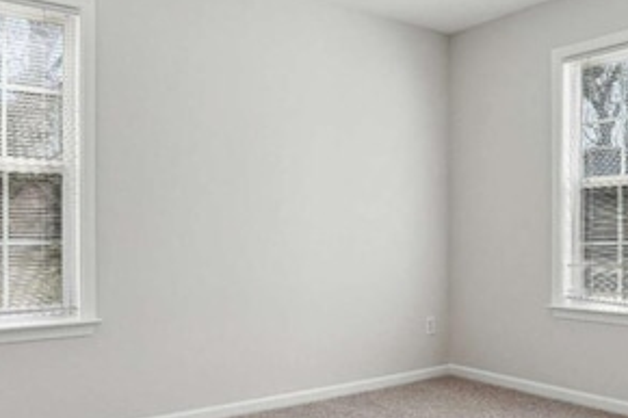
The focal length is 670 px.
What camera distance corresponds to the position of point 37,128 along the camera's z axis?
341cm

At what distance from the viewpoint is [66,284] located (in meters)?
3.44

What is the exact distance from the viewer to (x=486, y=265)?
4795mm

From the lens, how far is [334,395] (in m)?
4.36

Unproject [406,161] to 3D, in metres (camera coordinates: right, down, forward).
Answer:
(0.67, -0.33, 4.88)

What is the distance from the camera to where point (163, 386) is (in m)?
3.69

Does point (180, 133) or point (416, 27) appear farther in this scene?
point (416, 27)

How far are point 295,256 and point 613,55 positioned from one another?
7.53 ft

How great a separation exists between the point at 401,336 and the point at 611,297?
144cm

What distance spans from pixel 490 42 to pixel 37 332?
3.52 m

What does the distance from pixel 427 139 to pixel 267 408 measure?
228 centimetres

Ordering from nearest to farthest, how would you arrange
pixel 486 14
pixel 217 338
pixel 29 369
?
pixel 29 369 → pixel 217 338 → pixel 486 14

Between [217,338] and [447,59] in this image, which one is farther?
[447,59]

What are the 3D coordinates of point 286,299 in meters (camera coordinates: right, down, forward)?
(-0.17, 0.58, 4.21)

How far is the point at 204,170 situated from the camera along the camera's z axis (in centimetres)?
388

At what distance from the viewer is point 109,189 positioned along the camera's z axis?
355 centimetres

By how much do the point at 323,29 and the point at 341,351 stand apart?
213 cm

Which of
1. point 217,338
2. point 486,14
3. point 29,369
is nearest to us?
point 29,369

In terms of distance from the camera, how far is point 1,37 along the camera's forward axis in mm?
3340

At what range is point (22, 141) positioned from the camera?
3.37 m

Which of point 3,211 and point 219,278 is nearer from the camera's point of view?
point 3,211

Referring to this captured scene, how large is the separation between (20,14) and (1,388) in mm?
1820

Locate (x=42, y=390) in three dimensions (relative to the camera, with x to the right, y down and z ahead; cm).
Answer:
(-135, 91, 330)
